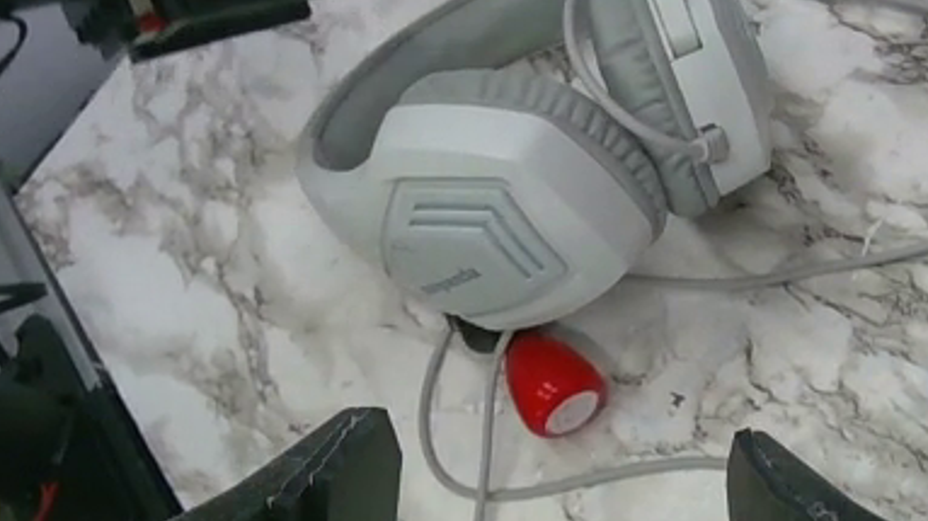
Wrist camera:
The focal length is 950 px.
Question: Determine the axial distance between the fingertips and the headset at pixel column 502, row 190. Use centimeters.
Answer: about 14.8 centimeters

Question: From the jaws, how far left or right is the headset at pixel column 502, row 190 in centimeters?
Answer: 2.1 centimeters left

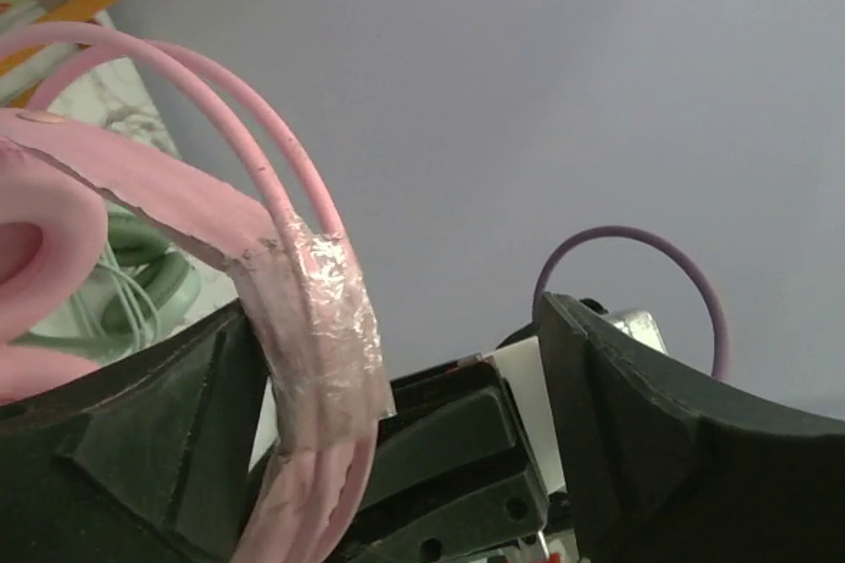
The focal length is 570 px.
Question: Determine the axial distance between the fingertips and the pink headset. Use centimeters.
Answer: about 3.8 centimeters

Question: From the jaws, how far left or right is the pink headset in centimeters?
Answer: 11.3 centimeters left

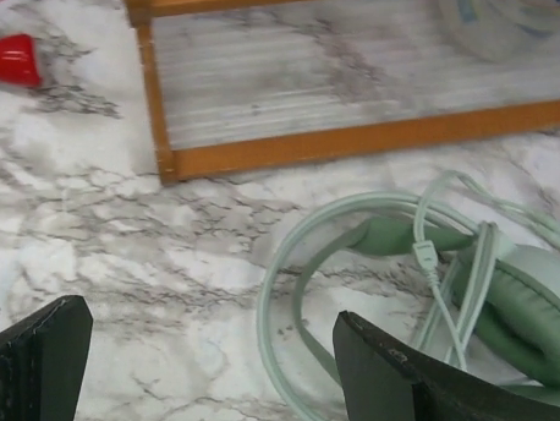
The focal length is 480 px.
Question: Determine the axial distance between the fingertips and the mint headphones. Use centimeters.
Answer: about 8.5 centimeters

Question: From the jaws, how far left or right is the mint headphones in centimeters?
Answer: 19.4 centimeters right

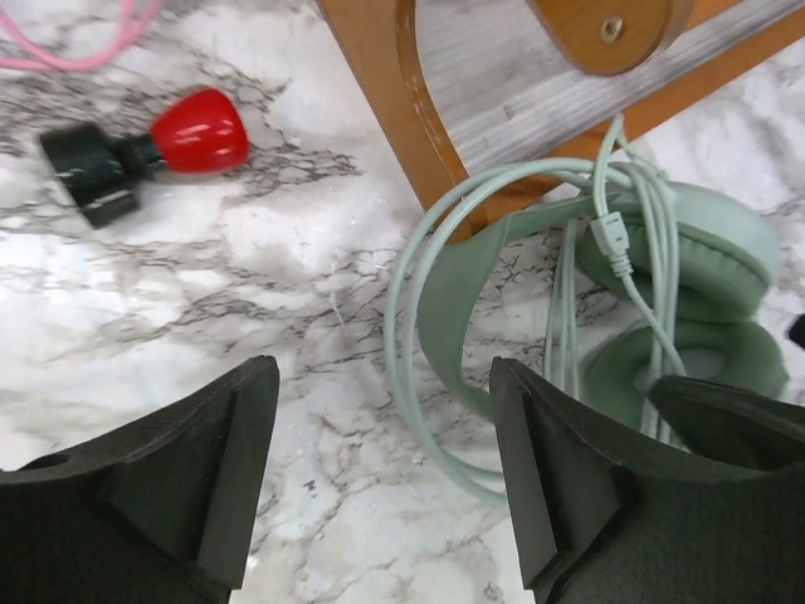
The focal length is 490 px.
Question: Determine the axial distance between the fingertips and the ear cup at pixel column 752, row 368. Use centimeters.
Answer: about 6.1 centimeters

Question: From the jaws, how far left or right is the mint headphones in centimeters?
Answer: 13.3 centimeters right

